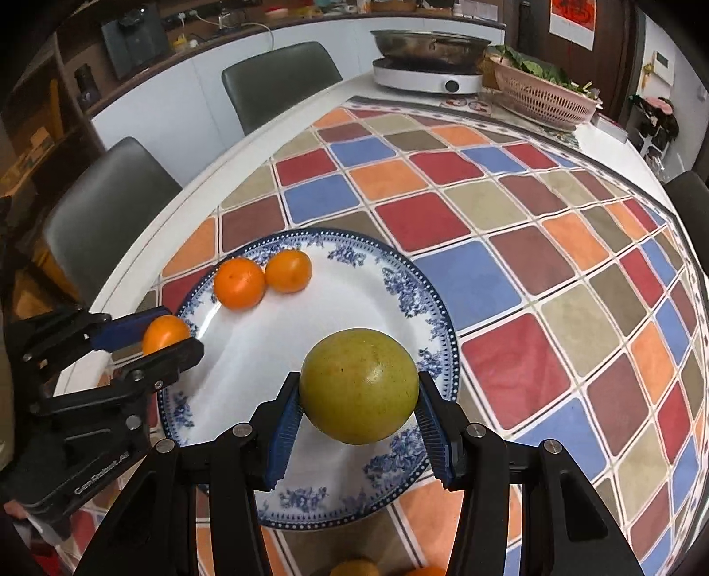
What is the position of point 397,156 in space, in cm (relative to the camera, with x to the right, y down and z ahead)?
(4.6, -17.9, 29.2)

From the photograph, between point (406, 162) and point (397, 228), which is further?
point (406, 162)

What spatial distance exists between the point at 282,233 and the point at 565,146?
19.18 inches

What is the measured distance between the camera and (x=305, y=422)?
0.155 metres

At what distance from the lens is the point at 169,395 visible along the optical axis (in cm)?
15.9

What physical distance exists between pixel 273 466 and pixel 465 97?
25.50 inches

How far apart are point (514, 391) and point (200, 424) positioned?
211 mm

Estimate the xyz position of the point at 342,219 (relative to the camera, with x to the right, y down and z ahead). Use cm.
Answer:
(-1.5, -7.9, 24.2)

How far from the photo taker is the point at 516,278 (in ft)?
0.632

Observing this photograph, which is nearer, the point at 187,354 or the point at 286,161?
the point at 187,354

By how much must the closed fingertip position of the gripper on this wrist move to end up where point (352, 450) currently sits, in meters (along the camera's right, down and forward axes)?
(-0.005, 0.047, 0.012)

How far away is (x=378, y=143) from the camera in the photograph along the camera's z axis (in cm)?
31.4

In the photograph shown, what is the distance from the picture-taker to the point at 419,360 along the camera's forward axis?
16.1 centimetres

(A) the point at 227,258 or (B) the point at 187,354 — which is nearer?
(B) the point at 187,354

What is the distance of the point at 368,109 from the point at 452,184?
0.269 m

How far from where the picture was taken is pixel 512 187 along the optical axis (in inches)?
9.87

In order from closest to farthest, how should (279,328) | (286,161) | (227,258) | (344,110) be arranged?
(279,328) → (227,258) → (286,161) → (344,110)

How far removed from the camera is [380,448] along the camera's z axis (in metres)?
0.138

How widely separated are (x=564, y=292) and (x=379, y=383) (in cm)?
19.3

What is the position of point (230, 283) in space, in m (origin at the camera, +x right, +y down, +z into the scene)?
(-0.090, -0.015, 0.176)

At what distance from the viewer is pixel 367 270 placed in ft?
0.647

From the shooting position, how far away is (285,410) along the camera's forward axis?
84 mm

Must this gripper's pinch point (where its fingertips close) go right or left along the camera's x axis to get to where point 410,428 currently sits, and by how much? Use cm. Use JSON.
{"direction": "right", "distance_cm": 2.7}

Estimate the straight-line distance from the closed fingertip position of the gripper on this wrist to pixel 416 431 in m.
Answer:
0.046

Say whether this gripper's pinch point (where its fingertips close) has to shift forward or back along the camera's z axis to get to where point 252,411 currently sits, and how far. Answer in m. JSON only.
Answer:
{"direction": "forward", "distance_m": 0.030}

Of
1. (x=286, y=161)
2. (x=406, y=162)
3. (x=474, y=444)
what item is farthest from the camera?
(x=286, y=161)

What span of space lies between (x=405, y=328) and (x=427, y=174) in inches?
7.49
